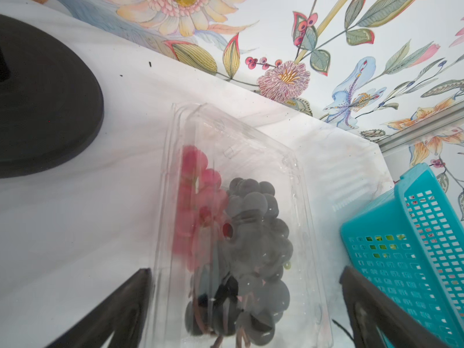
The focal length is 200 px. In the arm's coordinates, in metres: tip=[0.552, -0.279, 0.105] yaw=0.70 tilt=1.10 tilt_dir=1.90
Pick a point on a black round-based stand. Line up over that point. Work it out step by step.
Black round-based stand: at (32, 105)
Going straight down, the gripper lands at: (184, 282)
Error right in the picture: about -0.123 m
Error up in the picture: about 0.093 m
Picture right, in the arm's axes = (cos(yaw), sin(yaw)) = (cos(0.70), sin(0.70)) = (0.765, 0.644)
Picture up, in the arm's axes = (-sin(yaw), cos(yaw)) = (-0.644, 0.765)
Move = error right * picture right + error up * picture up = -0.123 * (0.765, 0.644) + 0.093 * (-0.644, 0.765) = (-0.154, -0.008) m
New position = tip + move = (0.552, -0.279) + (-0.154, -0.008) = (0.398, -0.287) m
Length of the move = sqrt((-0.154)^2 + (-0.008)^2) = 0.154 m
Lined up to begin with (within 0.02 m)? 0.154 >= 0.02, so no
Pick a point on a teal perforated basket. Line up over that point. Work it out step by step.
Teal perforated basket: at (424, 271)
Going straight down, the gripper lands at: (184, 282)
Error right in the picture: about 0.237 m
Error up in the picture: about 0.010 m
Picture right, in the arm's axes = (cos(yaw), sin(yaw)) = (cos(0.70), sin(0.70)) = (0.765, 0.644)
Picture up, in the arm's axes = (-sin(yaw), cos(yaw)) = (-0.644, 0.765)
Move = error right * picture right + error up * picture up = 0.237 * (0.765, 0.644) + 0.010 * (-0.644, 0.765) = (0.175, 0.160) m
New position = tip + move = (0.552, -0.279) + (0.175, 0.160) = (0.727, -0.119) m
Length of the move = sqrt(0.175^2 + 0.160^2) = 0.237 m
Lined up to begin with (within 0.02 m)? 0.237 >= 0.02, so no
